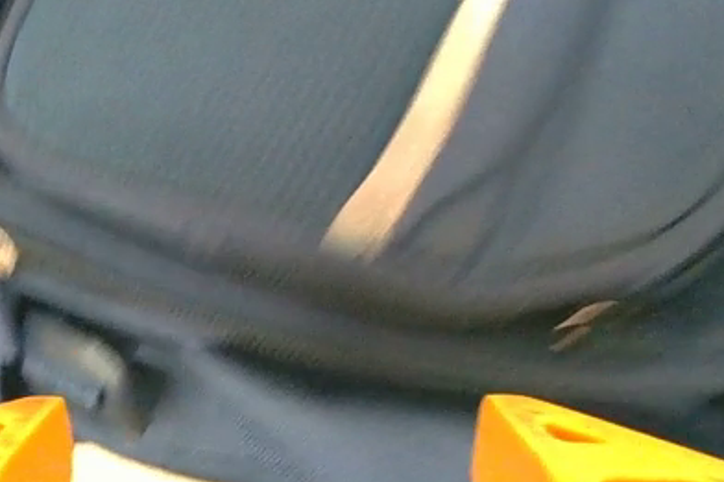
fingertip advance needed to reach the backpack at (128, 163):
7.0 centimeters
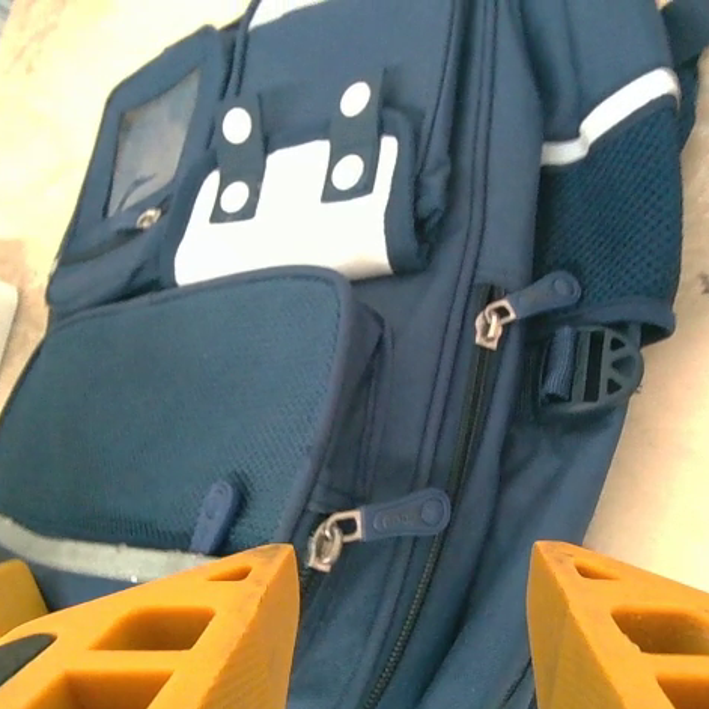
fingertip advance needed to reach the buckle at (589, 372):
11.1 centimeters
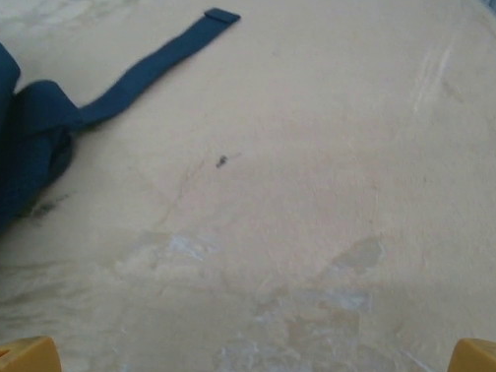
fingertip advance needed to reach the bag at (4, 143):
11.0 centimeters
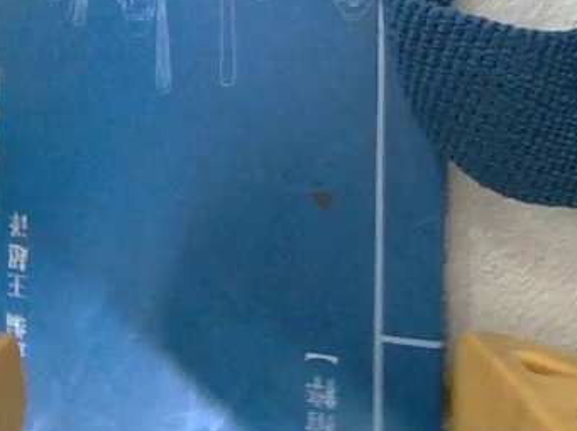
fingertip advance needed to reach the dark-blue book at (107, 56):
4.2 centimeters
